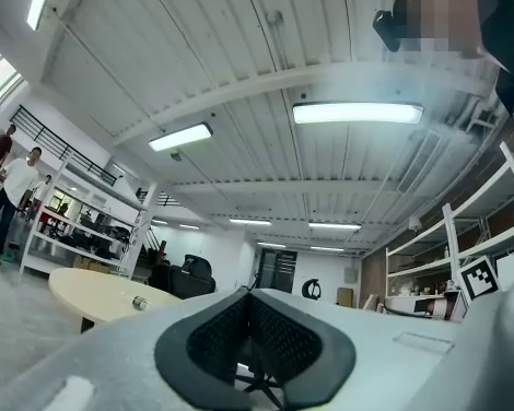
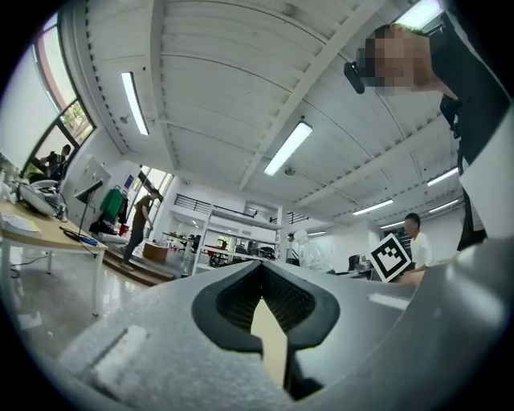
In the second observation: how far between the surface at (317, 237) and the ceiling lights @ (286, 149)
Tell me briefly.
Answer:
Best guess: 4.94 metres.
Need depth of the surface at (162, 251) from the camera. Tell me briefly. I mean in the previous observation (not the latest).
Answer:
It's about 5.31 metres away.
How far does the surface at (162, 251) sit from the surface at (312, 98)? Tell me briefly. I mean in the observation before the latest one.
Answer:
About 6.18 metres apart.
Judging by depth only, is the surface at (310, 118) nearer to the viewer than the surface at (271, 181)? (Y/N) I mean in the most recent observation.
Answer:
Y
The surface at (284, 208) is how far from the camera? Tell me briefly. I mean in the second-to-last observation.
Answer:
It's about 4.11 metres away.
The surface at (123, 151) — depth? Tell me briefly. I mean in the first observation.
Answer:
The surface at (123, 151) sits about 2.75 metres away.
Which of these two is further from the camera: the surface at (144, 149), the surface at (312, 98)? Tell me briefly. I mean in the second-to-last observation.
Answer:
The surface at (144, 149) is the farther one.
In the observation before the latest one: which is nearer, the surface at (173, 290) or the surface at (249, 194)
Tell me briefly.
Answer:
The surface at (173, 290), by the look of it.
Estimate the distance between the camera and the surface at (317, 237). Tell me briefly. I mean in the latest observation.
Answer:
It's roughly 5.21 metres from the lens.
